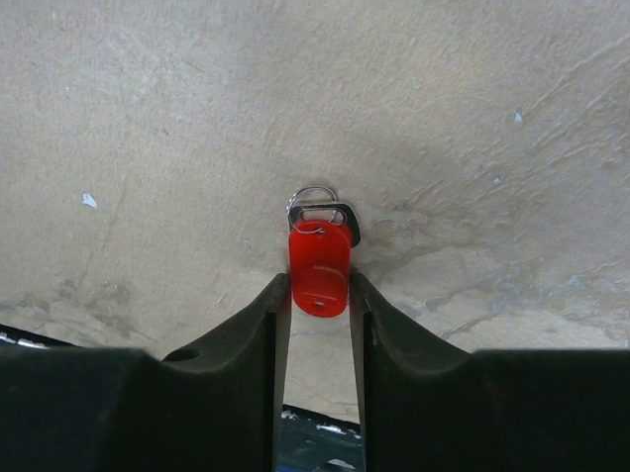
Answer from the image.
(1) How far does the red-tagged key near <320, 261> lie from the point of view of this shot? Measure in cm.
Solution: 13.9 cm
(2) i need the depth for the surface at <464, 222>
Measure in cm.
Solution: 13.0 cm
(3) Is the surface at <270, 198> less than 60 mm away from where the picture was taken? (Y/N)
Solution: N
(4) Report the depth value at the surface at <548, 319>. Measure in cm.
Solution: 15.2 cm
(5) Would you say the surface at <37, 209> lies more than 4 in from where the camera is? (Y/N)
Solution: Y
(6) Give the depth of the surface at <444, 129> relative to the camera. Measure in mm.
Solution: 112 mm
